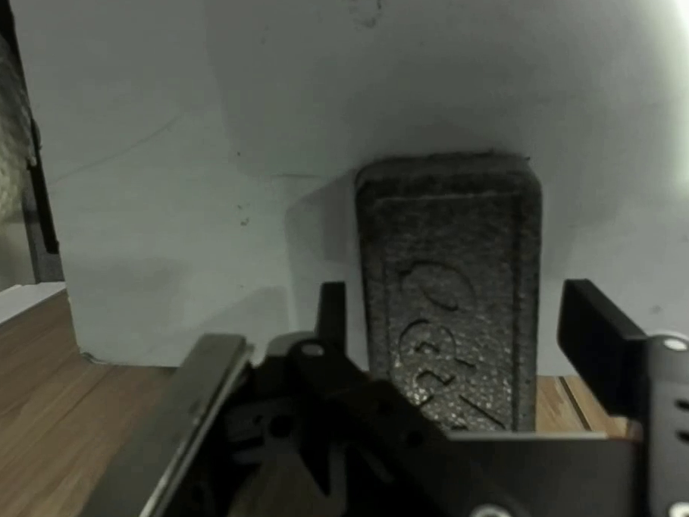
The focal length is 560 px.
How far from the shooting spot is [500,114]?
0.533ft

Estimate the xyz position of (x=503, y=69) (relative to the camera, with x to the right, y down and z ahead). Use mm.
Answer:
(46, -55, 159)

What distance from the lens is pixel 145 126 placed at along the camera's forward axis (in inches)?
7.19

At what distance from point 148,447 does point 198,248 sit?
10.9cm

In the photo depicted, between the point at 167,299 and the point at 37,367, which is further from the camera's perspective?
the point at 37,367

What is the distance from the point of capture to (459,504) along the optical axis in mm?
71

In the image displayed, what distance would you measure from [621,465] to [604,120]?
0.347 feet

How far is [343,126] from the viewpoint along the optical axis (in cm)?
17.1

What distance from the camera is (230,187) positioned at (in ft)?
0.60

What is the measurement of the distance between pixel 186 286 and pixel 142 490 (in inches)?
4.73

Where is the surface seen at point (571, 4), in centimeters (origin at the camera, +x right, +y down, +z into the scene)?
(6.3, -7.0, 15.1)

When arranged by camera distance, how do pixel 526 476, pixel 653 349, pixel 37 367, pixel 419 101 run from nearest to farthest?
pixel 526 476 → pixel 653 349 → pixel 419 101 → pixel 37 367

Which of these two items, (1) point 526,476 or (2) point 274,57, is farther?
(2) point 274,57

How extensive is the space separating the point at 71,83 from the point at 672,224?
193 mm

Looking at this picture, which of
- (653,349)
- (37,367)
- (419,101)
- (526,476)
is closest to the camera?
(526,476)

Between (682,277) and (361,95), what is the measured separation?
112 millimetres

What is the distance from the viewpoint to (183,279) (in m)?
0.20

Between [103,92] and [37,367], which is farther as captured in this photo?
[37,367]

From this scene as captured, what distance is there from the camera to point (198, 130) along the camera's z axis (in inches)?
7.07

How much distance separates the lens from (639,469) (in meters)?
0.08

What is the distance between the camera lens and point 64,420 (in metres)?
0.69

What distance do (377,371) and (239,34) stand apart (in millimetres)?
108

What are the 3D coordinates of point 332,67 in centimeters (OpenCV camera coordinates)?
(-0.4, -5.7, 16.7)
